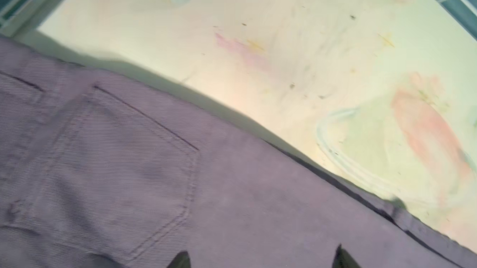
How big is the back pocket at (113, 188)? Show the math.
Real size ≈ 13.7 cm
Opposite edges: (48, 151), (177, 225)
Size in pixels = sqrt((177 - 48)^2 + (225 - 151)^2) = 149 px
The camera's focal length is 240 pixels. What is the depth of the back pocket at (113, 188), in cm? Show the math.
Depth = focal length * real size / size in pixels = 240 * 13.7 / 149 = 22.1 cm
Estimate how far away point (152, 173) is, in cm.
24.6
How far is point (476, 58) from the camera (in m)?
0.399
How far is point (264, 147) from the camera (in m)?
0.281
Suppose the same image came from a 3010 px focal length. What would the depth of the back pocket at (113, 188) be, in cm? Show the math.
Depth = focal length * real size / size in pixels = 3010 * 13.7 / 149 = 276.8 cm
